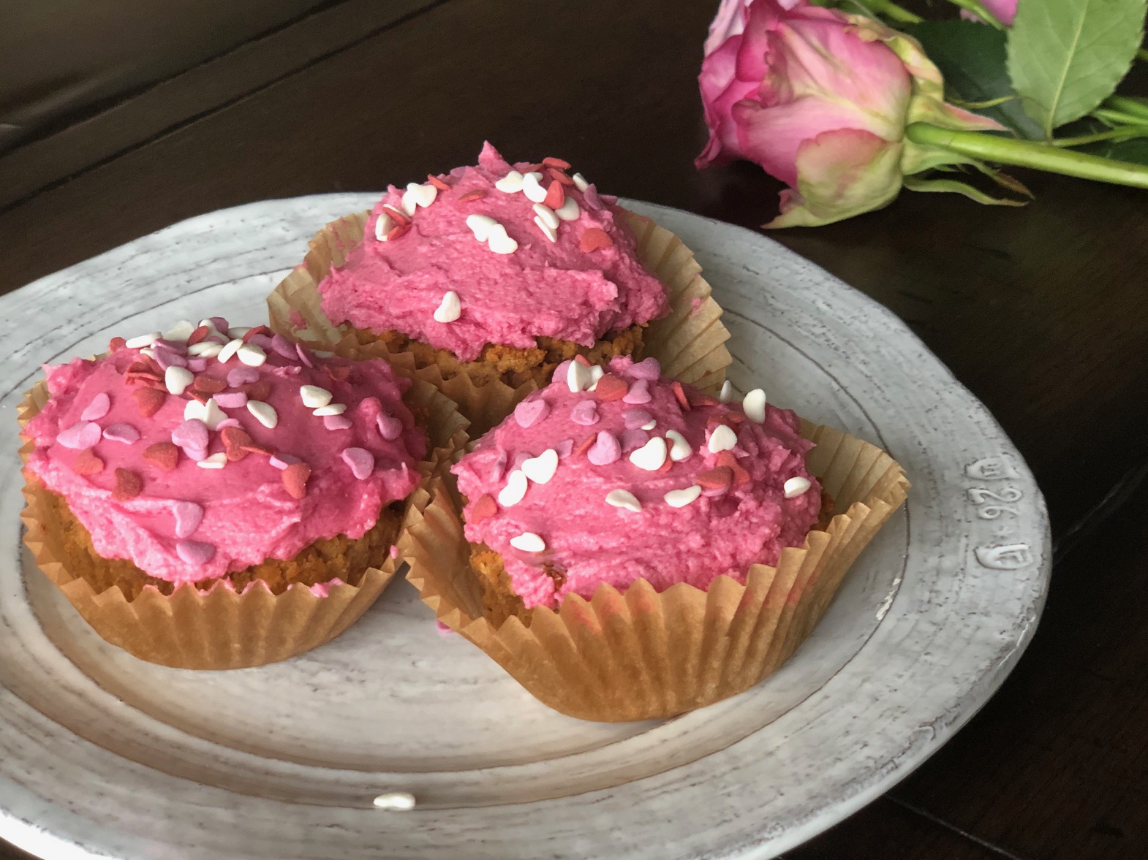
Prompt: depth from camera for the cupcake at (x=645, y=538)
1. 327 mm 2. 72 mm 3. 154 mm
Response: 1

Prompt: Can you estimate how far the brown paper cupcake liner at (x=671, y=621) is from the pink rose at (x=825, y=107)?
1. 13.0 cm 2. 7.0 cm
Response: 1

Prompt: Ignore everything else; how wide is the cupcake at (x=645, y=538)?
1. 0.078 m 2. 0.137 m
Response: 1

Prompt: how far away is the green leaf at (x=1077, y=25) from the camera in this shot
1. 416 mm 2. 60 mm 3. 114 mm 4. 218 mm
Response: 1

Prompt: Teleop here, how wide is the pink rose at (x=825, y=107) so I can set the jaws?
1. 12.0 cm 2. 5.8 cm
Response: 2

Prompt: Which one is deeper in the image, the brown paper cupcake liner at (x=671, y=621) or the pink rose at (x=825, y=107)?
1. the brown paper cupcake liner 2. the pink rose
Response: 2

